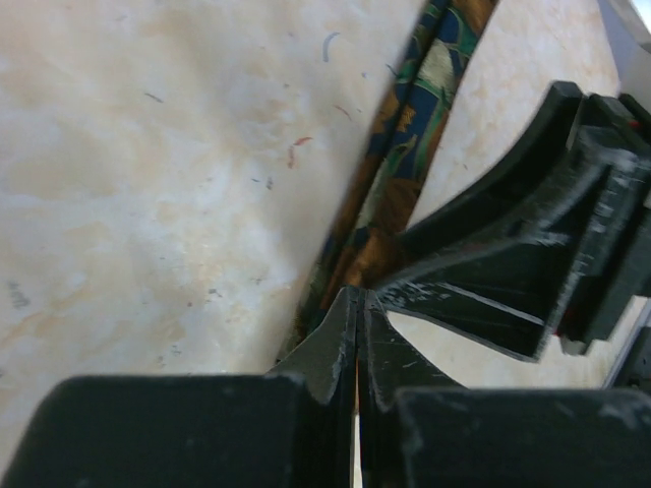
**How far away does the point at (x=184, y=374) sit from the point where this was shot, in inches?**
Roughly 7.5 in.

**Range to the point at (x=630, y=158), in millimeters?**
Depth: 129 mm.

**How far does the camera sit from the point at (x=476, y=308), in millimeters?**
About 190 mm from the camera.

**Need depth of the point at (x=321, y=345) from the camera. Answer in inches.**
I'd say 3.8 in.

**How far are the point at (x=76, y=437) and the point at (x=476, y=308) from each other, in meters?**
The distance is about 0.180 m.

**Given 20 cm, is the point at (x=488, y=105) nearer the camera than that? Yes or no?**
no

